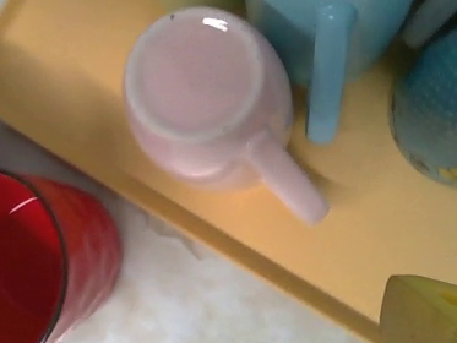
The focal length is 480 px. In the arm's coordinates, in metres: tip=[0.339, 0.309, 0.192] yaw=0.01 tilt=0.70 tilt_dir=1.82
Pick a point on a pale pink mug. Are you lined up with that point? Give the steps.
Pale pink mug: pixel (205, 82)
Spot straight below the gripper: (248, 252)
Error right in the image ≈ -0.007 m
Error up in the image ≈ 0.065 m
Image right, in the arm's axes = (cos(yaw), sin(yaw)) = (cos(0.01), sin(0.01)) = (1.000, 0.010)
Image up, in the arm's axes = (-sin(yaw), cos(yaw)) = (-0.010, 1.000)
Move = error right × image right + error up × image up = -0.007 × (1.000, 0.010) + 0.065 × (-0.010, 1.000) = (-0.008, 0.065) m
Target = tip + move = (0.339, 0.309) + (-0.008, 0.065) = (0.331, 0.374) m
Length of the move = √((-0.008)² + 0.065²) = 0.065 m
Lined up (within 0.02 m)? 0.065 ≥ 0.02, so no
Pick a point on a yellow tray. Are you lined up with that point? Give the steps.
Yellow tray: pixel (50, 58)
Spot straight below the gripper: (248, 252)
Error right in the image ≈ -0.120 m
Error up in the image ≈ 0.117 m
Image right, in the arm's axes = (cos(yaw), sin(yaw)) = (cos(0.01), sin(0.01)) = (1.000, 0.010)
Image up, in the arm's axes = (-sin(yaw), cos(yaw)) = (-0.010, 1.000)
Move = error right × image right + error up × image up = -0.120 × (1.000, 0.010) + 0.117 × (-0.010, 1.000) = (-0.121, 0.116) m
Target = tip + move = (0.339, 0.309) + (-0.121, 0.116) = (0.218, 0.425) m
Length of the move = √((-0.121)² + 0.116²) = 0.168 m
Lined up (within 0.02 m)? 0.168 ≥ 0.02, so no
